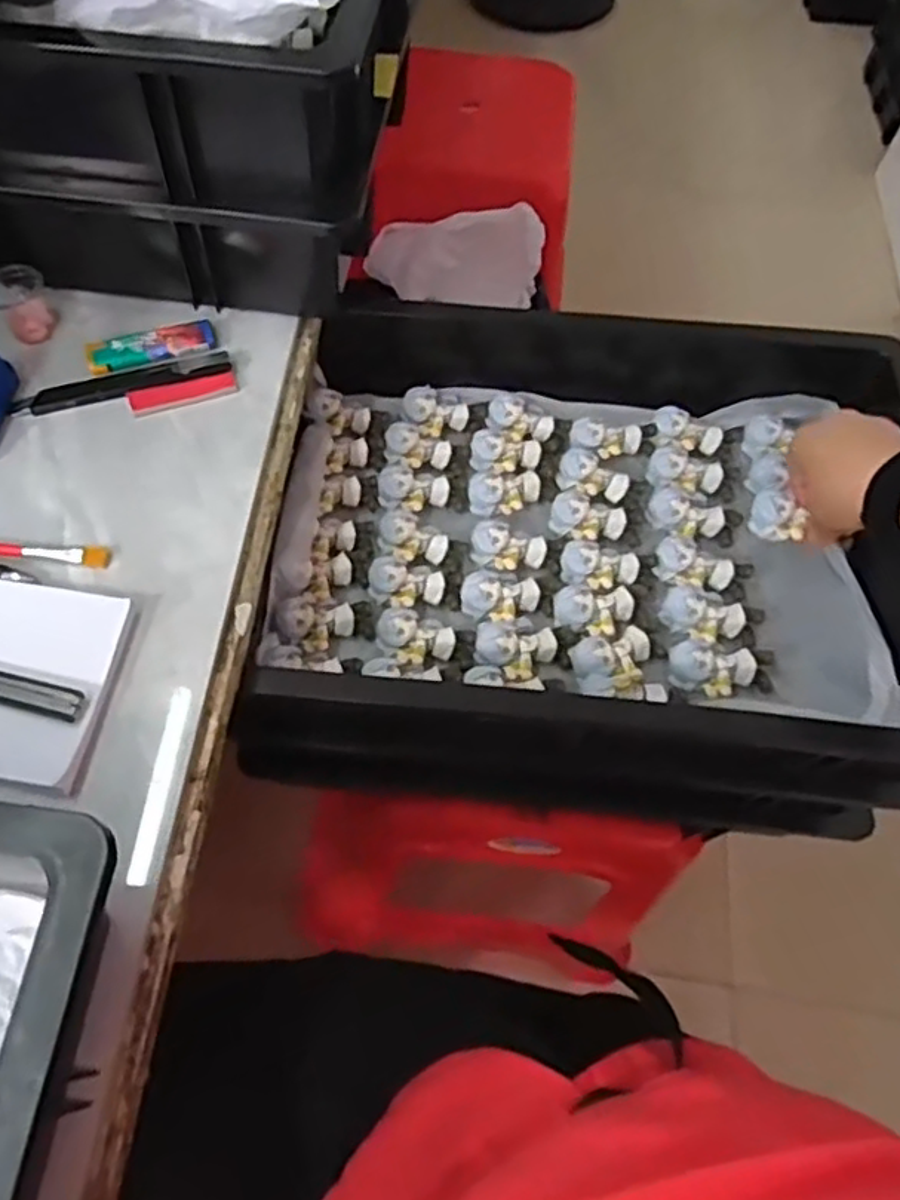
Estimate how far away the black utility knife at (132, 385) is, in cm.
50.3
